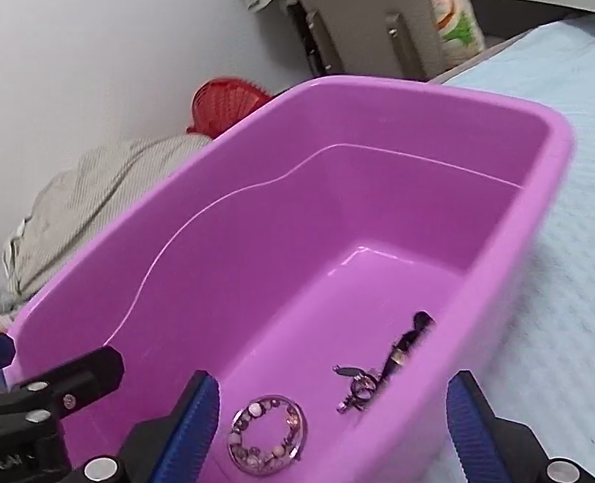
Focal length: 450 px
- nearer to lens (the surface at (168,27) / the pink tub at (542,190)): The pink tub at (542,190)
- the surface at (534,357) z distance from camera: 32.3 cm
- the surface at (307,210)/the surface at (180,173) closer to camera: The surface at (180,173)
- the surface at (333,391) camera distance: 35.9 cm
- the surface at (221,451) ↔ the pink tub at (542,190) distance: 31.6 cm
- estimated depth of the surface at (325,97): 38.8 cm
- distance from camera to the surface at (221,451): 34.9 cm
